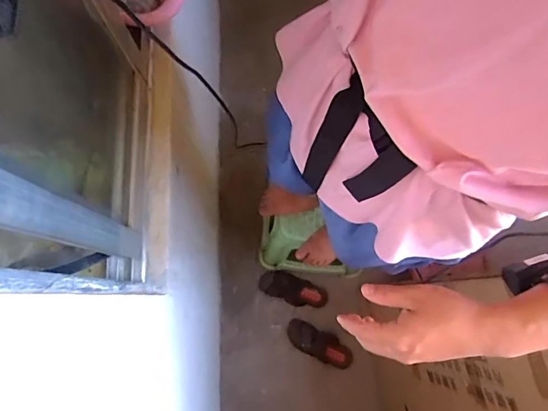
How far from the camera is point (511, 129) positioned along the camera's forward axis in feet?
1.073

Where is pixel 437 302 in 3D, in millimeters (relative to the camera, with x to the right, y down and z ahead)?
(155, 92, 419)

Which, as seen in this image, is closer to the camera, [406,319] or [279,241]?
[406,319]

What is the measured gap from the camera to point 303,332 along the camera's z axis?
177.8 cm

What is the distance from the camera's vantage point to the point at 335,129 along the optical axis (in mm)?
488

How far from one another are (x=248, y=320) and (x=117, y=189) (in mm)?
978

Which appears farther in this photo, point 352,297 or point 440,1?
point 352,297

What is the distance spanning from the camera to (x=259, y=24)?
1.679m

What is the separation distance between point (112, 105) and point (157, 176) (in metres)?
0.200

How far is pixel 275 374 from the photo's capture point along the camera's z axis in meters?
1.962

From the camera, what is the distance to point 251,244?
1.852 m

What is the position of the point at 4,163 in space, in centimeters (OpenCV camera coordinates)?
(-29.5, -4.6, 48.2)

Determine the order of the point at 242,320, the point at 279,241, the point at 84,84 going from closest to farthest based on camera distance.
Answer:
the point at 84,84 → the point at 279,241 → the point at 242,320

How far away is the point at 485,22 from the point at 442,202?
8.63 inches

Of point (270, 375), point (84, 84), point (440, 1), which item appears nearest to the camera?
point (440, 1)

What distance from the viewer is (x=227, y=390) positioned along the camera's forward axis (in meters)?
1.855

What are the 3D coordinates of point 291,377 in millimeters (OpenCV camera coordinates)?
(77, 776, 1984)

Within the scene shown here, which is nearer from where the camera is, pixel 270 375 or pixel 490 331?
pixel 490 331

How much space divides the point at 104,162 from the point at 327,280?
3.346ft

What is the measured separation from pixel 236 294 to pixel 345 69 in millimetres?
1458

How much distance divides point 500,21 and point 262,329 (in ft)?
5.275

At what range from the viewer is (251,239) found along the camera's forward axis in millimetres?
1851

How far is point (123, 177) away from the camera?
89.8 centimetres
